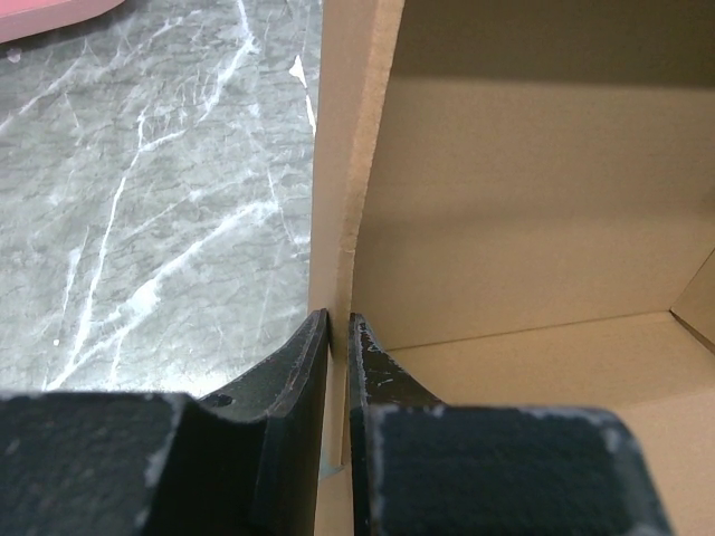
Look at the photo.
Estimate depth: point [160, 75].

Its depth is about 11.3 in.

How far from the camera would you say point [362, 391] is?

Somewhere near 3.2 in.

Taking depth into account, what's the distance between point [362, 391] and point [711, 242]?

~10.9 in

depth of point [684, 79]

About 7.3 in.

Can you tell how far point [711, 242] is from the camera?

I'd say 10.2 in.

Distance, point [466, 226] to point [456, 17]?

About 3.6 in.

